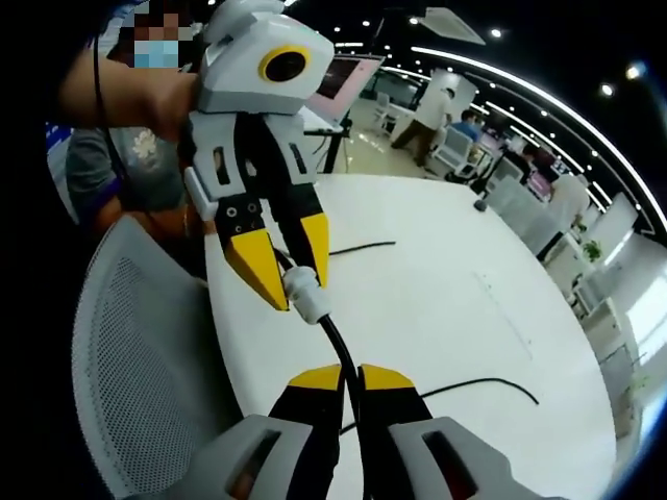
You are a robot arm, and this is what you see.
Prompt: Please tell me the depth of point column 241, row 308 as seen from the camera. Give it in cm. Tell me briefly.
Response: Estimated at 29.8 centimeters.

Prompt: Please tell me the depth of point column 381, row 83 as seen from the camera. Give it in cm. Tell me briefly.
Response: Estimated at 401.6 centimeters.

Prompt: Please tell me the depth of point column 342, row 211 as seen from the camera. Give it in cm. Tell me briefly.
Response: Estimated at 52.4 centimeters.

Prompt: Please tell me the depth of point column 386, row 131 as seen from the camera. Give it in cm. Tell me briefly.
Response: Estimated at 369.4 centimeters.

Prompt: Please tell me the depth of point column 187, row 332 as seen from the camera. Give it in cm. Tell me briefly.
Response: Estimated at 23.6 centimeters.

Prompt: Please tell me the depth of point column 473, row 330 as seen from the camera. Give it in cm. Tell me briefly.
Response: Estimated at 38.3 centimeters.

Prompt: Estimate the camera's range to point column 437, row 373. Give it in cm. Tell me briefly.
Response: Maybe 30.4 centimeters.

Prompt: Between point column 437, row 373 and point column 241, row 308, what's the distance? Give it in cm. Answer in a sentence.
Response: It comes to 32.7 centimeters.

